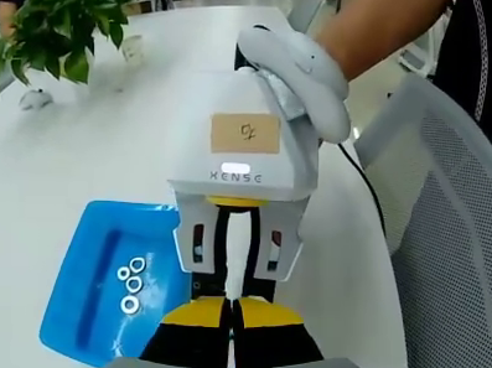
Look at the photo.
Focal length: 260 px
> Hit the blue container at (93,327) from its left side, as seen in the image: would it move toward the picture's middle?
yes
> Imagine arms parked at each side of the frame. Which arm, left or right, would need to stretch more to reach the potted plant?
right
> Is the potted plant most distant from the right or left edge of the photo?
right
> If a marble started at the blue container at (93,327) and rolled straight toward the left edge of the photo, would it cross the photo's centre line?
no
